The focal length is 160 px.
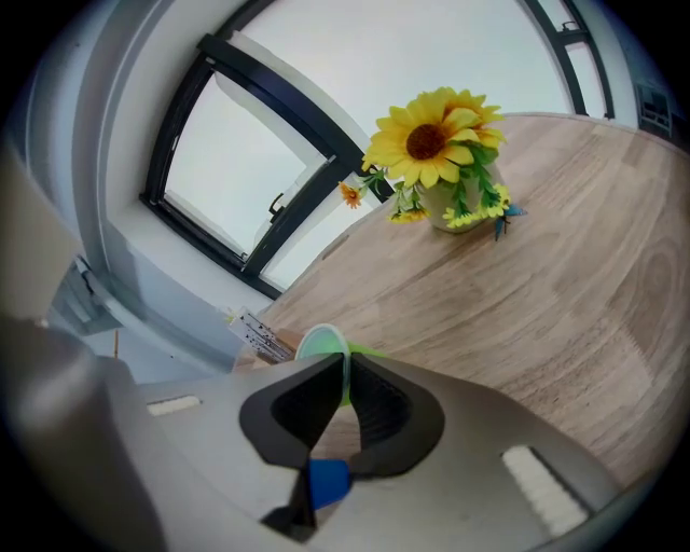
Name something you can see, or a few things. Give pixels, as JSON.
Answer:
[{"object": "green cup", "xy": [320, 344]}]

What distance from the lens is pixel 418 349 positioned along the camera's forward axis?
0.499ft

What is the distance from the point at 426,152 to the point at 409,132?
0.090 feet

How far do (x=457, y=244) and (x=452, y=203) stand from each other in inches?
2.74

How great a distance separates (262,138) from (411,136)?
2.544ft

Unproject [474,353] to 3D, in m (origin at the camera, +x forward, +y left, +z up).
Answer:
(0.112, -0.110, -0.069)

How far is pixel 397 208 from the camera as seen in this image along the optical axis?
0.22 m

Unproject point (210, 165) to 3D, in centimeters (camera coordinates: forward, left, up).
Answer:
(58.4, 69.1, 54.3)

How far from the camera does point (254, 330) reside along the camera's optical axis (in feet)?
0.96

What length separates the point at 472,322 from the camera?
127mm

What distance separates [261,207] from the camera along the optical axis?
2.522 feet

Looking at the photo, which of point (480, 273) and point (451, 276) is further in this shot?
point (451, 276)

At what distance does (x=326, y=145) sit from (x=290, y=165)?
209 millimetres

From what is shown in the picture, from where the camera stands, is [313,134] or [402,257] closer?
[402,257]

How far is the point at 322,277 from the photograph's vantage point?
43.9 centimetres

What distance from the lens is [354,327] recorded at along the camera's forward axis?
243mm

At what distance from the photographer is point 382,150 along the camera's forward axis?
0.437 feet

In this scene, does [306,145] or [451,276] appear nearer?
[451,276]
